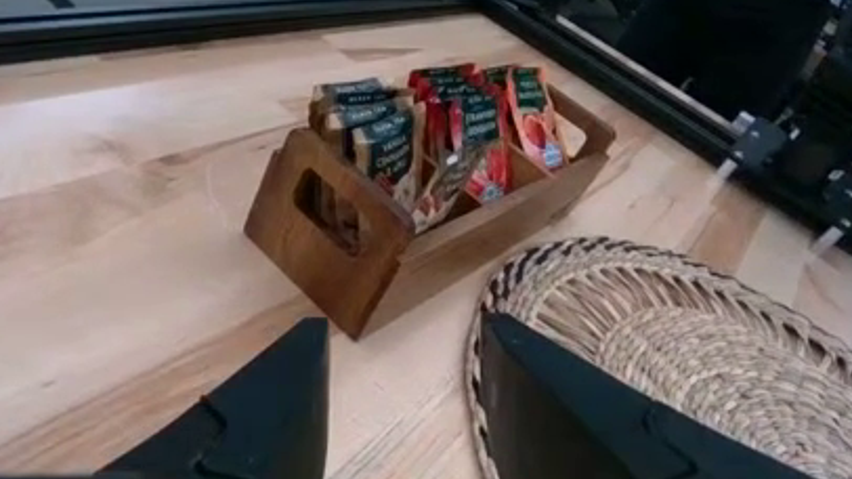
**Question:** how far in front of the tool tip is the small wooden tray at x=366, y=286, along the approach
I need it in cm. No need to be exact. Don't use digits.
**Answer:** Sixteen centimetres

